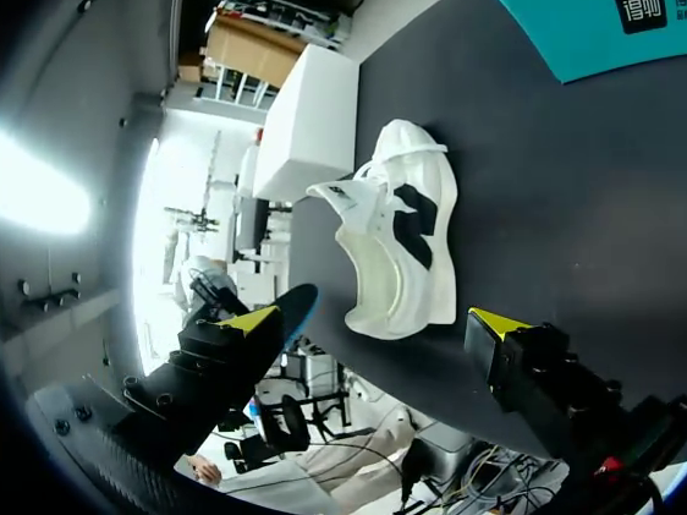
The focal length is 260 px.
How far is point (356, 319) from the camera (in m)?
0.262
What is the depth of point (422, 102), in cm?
37.5
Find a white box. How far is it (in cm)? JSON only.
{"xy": [307, 147], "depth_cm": 46.0}
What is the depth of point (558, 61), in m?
0.166
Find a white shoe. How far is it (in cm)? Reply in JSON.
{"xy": [394, 208], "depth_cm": 28.0}
